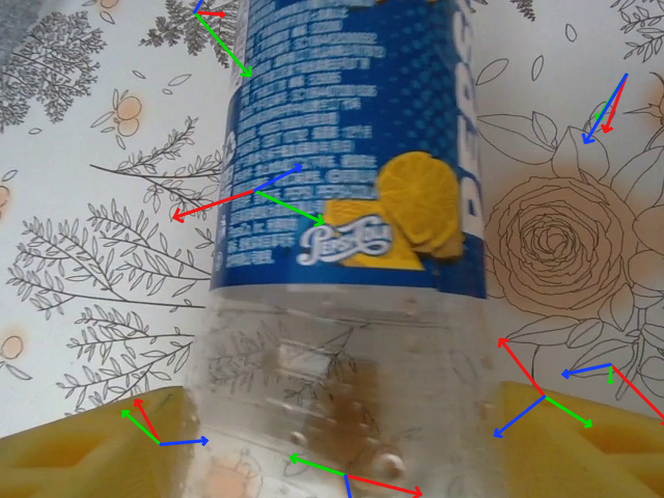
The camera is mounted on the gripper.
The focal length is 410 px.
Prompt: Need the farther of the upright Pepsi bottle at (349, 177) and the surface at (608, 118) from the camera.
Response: The surface at (608, 118).

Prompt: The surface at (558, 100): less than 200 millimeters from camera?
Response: Yes.

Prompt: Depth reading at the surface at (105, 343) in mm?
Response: 133 millimeters.

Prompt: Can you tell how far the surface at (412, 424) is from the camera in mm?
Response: 111 millimeters.

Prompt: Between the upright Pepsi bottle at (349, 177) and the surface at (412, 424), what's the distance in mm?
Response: 76 millimeters.

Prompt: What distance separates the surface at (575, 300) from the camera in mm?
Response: 110 millimeters.

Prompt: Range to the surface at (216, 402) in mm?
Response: 122 millimeters.

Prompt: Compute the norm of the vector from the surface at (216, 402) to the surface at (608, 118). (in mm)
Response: 144 millimeters.

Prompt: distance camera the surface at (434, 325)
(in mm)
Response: 115 millimeters.

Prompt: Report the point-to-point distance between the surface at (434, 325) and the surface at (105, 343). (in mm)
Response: 106 millimeters.

